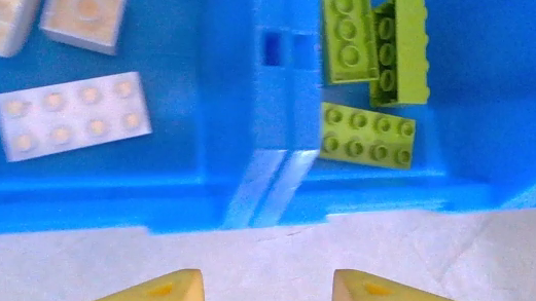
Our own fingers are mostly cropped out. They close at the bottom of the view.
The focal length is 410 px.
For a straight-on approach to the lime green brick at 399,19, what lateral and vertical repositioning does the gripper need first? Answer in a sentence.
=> It needs 7.7 cm to the right and 3.3 cm up.
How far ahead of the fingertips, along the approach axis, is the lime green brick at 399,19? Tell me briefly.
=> 17.0 cm along the approach axis.
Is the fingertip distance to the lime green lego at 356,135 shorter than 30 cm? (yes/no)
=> Yes
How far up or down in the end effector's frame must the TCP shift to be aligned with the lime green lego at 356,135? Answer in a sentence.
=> The up/down offset of the lime green lego at 356,135 from the tool axis, in the gripper frame, is 2.8 cm down.
